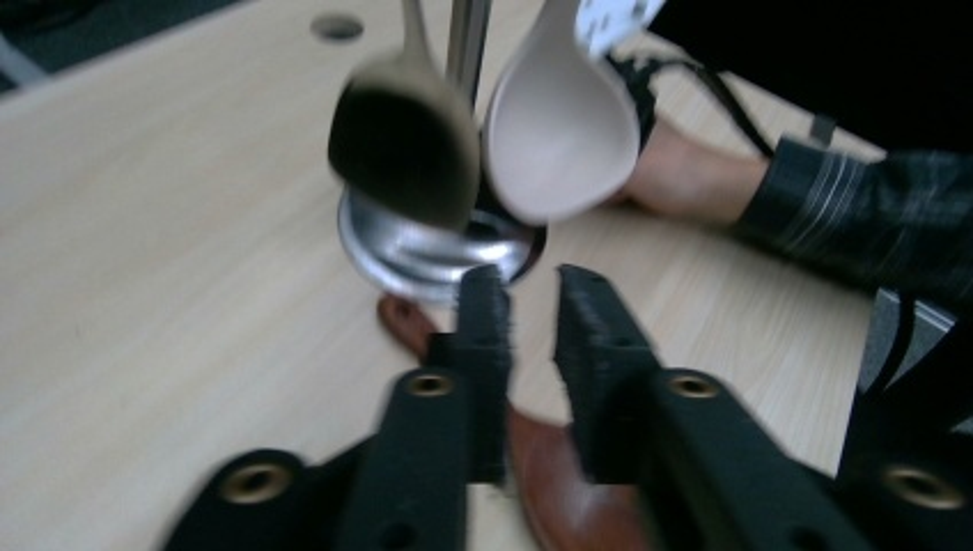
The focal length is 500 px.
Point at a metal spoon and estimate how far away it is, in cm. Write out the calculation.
Location: (402, 143)
Opposite edges: (352, 78), (477, 141)
Size in pixels = √((477 - 352)² + (141 - 78)²) = 140 px
True size ≈ 6.4 cm
Depth = focal length · true size / size in pixels = 500 · 6.4 / 140 = 22.9 cm
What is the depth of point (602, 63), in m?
0.257
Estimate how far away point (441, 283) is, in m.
0.322
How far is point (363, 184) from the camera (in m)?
0.257
